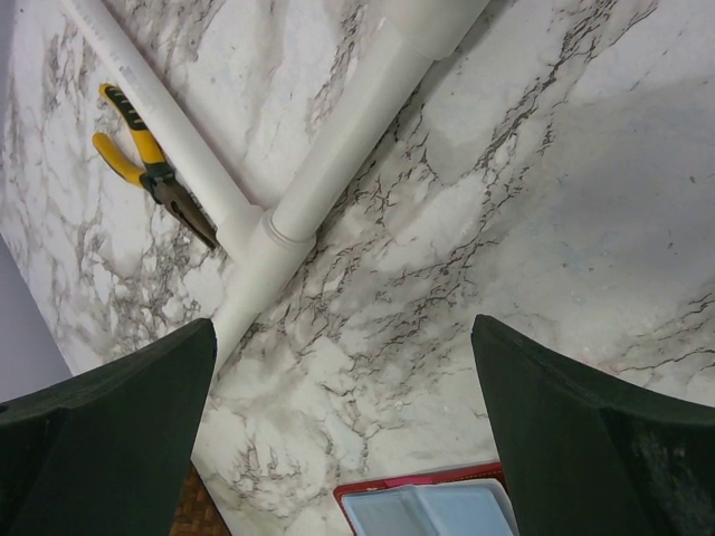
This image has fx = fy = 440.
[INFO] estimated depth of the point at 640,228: 16.2cm
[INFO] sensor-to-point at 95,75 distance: 37.0cm
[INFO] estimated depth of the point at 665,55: 14.4cm
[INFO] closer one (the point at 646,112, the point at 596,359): The point at 646,112
